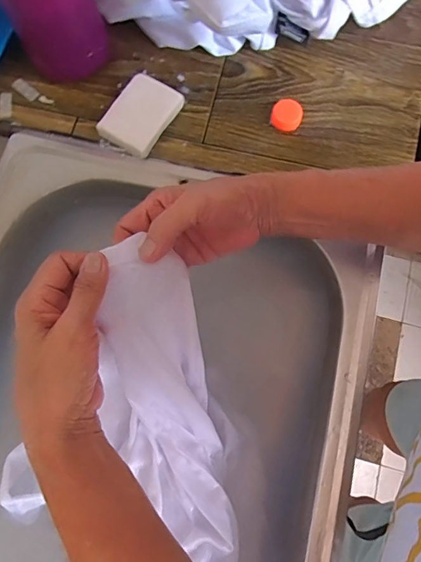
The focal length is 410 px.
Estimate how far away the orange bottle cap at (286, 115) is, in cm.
43.9
